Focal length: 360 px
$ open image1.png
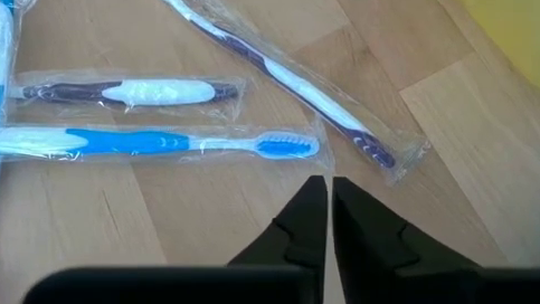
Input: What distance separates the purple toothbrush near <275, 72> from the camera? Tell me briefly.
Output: 187 mm, roughly.
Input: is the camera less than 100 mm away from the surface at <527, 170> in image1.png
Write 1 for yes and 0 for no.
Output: 0
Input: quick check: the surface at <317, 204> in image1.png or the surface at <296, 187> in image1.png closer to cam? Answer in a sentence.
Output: The closer one is the surface at <317, 204> in image1.png.
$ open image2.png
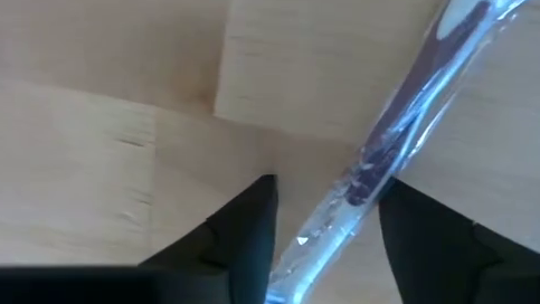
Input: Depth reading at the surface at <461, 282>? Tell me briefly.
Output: Approximately 64 mm.
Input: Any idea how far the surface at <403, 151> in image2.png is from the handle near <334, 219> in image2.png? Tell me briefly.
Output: Close to 29 mm.
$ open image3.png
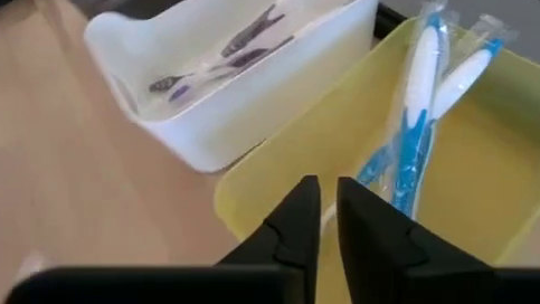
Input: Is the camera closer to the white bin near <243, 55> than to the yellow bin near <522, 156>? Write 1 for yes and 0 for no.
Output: 0
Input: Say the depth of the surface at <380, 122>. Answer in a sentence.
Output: The camera is 265 mm from the surface at <380, 122>.
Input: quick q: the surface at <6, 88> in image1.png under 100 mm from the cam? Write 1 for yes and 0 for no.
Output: 0
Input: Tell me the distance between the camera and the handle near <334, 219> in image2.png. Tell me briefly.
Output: About 111 mm.
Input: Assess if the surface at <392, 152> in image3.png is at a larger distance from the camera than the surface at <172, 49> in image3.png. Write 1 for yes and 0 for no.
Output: 0
